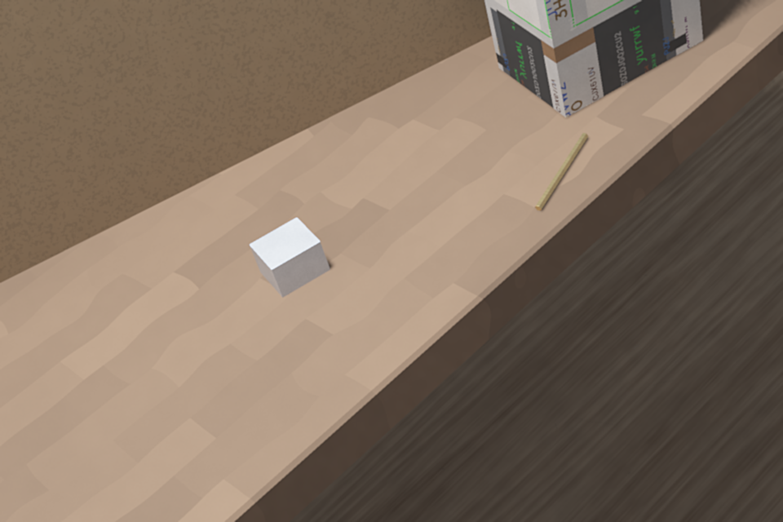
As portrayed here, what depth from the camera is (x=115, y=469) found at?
2.026 feet

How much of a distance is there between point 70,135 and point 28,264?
0.262 ft

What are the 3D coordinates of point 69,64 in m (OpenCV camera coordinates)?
(-0.164, -0.100, 0.687)

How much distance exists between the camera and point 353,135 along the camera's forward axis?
29.99 inches

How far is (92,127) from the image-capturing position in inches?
28.06

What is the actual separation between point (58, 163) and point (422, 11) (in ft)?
0.726

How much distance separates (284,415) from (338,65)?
23.3cm

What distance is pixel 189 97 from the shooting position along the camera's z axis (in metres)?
0.730

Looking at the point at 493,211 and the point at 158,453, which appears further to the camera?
the point at 493,211

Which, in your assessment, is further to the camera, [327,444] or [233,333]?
[233,333]

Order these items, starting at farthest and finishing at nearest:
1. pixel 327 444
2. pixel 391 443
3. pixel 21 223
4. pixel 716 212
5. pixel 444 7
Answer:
1. pixel 716 212
2. pixel 391 443
3. pixel 444 7
4. pixel 21 223
5. pixel 327 444

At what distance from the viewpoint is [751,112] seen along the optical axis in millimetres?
1681

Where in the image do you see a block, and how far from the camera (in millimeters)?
(289, 257), 667 millimeters

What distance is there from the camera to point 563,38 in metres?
0.698

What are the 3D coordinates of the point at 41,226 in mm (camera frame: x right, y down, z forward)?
(-189, -19, 730)

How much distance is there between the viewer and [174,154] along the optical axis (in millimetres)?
745

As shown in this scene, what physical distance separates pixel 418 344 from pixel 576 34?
19.1 cm

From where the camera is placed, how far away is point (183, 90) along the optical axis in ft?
2.382
